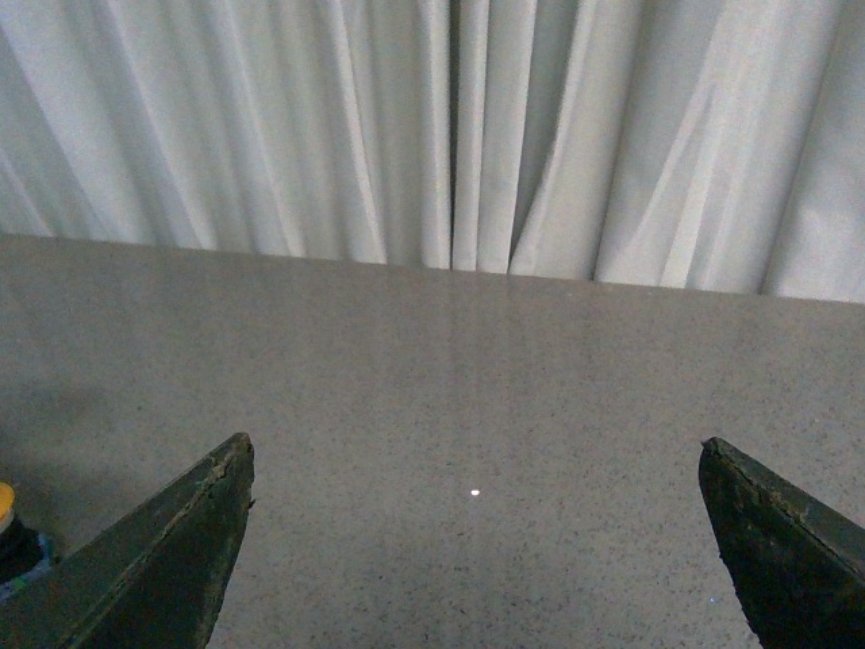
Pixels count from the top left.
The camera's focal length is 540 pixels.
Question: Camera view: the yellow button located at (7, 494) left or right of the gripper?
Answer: left

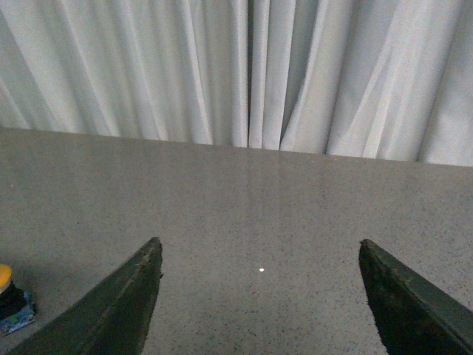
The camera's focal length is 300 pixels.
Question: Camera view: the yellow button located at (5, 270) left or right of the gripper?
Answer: left

